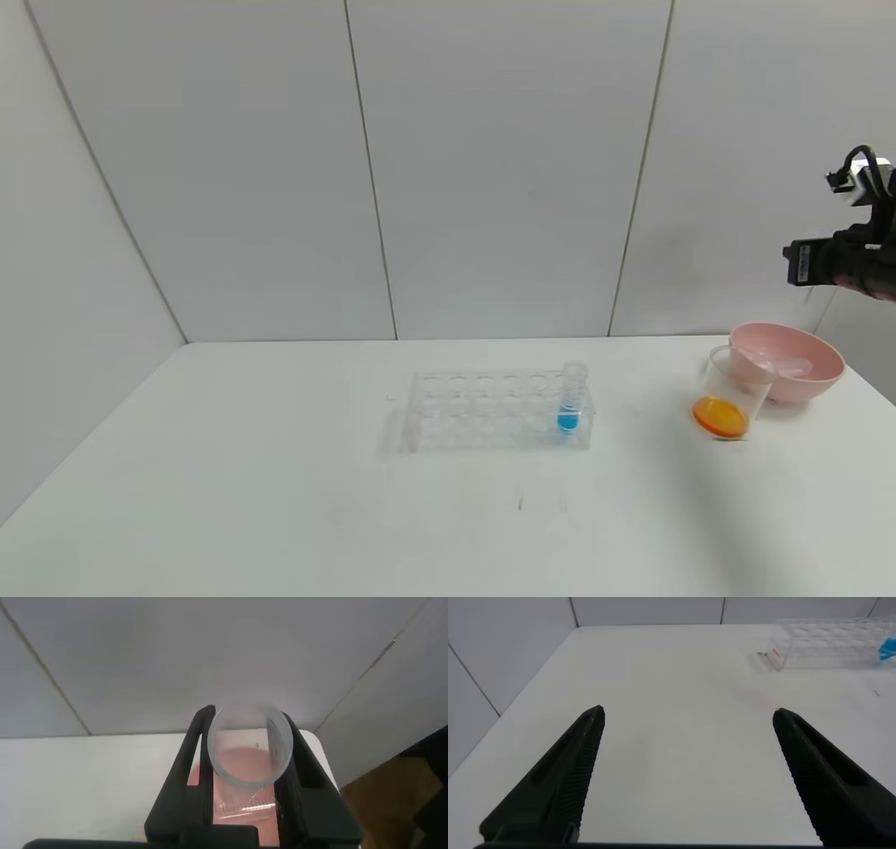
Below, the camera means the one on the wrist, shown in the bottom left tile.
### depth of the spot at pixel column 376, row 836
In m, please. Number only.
1.011

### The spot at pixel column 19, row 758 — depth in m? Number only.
0.324

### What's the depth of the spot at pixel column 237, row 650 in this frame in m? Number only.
0.255

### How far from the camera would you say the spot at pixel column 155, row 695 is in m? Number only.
0.298

